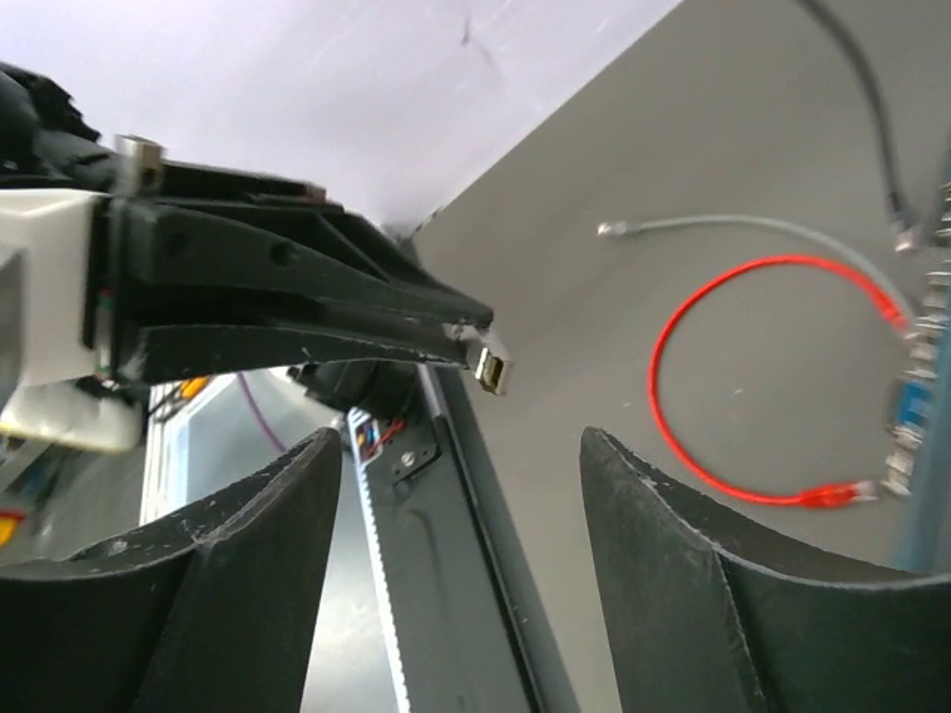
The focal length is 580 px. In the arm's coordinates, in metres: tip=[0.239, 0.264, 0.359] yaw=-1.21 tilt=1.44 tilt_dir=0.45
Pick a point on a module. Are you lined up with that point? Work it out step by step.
Module: pixel (495, 367)
Spot straight below the gripper: (745, 608)
Offset right in the picture ≈ -0.013 m
Offset up in the picture ≈ 0.045 m
Picture right, in the arm's axes = (cos(yaw), sin(yaw)) = (cos(-1.21), sin(-1.21)) = (0.353, -0.936)
Picture up, in the arm's axes = (-sin(yaw), cos(yaw)) = (0.936, 0.353)
Move = offset right × picture right + offset up × picture up = -0.013 × (0.353, -0.936) + 0.045 × (0.936, 0.353) = (0.038, 0.028) m
Goal = tip + move = (0.239, 0.264) + (0.038, 0.028) = (0.277, 0.292) m
Length of the move = √(0.038² + 0.028²) = 0.047 m
Lined up (within 0.02 m)? 0.047 ≥ 0.02, so no
